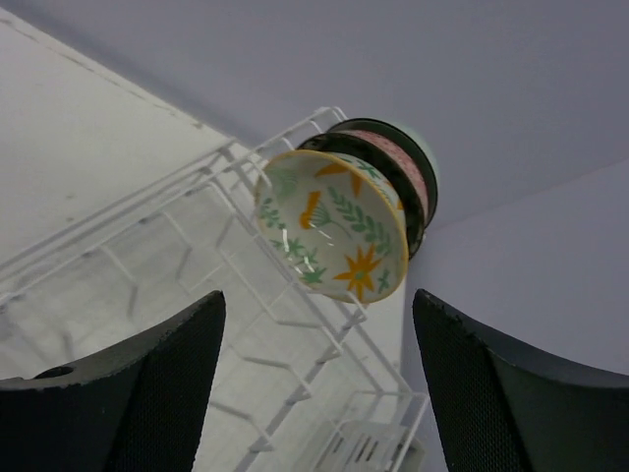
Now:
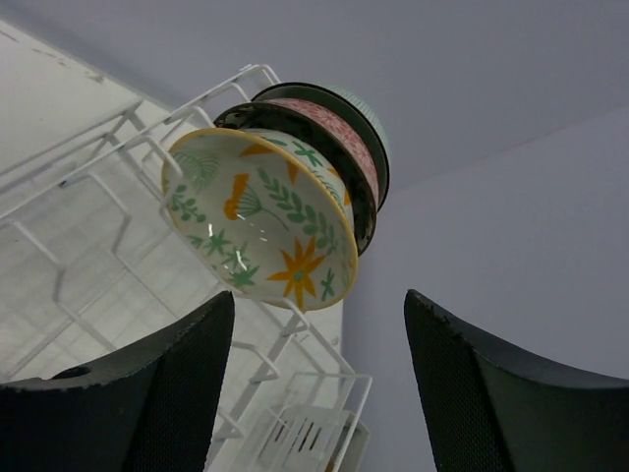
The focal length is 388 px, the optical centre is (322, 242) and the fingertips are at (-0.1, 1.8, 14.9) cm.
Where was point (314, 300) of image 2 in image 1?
[371, 293]
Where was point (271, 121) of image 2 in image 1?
[340, 149]
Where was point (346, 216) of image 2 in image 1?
[399, 218]
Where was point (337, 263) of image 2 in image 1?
[392, 262]
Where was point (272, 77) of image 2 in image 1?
[341, 115]
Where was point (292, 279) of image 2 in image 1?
[354, 278]
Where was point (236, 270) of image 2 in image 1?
[307, 271]
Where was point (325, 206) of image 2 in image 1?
[382, 211]
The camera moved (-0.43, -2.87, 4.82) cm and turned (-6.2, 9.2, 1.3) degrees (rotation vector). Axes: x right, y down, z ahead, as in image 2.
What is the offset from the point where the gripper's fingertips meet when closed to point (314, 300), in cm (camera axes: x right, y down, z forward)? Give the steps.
In image 1: (371, 293)
Lens distortion: small
Corrected for the turn = (371, 293) rotated by (6.2, -9.2, -1.3) degrees = (309, 250)
Shift in y = 250 − 300 = -50 px
Pixels from centre = 250 − 242 = 8 px
Depth = (focal length × move down − pixels from centre × move ahead) / shift = (388 × (-2.87) − 8 × 4.82) / (-50) = (-1113.56 − 38.56) / (-50) = -1152.12 / (-50) = 23.0 cm
Right of the camera = (x − centre x) × depth / focal length = (314 − 322) × 23.0 / 388 = -0.5 cm
Down from the camera = (y − centre y) × depth / focal length = (300 − 242) × 23.0 / 388 = 3.4 cm
From the fingertips = (right, down, depth) − fingertips = (-0.5, 3.4, 23.0) − (-0.1, 1.8, 14.9) = (-0.4, 1.6, 8.1) cm
Between the fingers? no
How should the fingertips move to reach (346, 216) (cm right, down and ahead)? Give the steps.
In image 1: (399, 218)
Lens distortion: small
Corrected for the turn = (399, 218) rotated by (6.2, -9.2, -1.3) degrees = (335, 175)
Shift in y = 175 − 216 = -41 px
Pixels from centre = 175 − 242 = -67 px
Depth = (focal length × move down − pixels from centre × move ahead) / shift = (388 × (-2.87) − (-67) × 4.82) / (-41) = (-1113.56 − (-322.94)) / (-41) = -790.62 / (-41) = 19.3 cm
Right of the camera = (x − centre x) × depth / focal length = (346 − 322) × 19.3 / 388 = 1.2 cm
Down from the camera = (y − centre y) × depth / focal length = (216 − 242) × 19.3 / 388 = -1.3 cm
From the fingertips = (right, down, depth) − fingertips = (1.2, -1.3, 19.3) − (-0.1, 1.8, 14.9) = (1.3, -3.1, 4.4) cm
Between the fingers? no
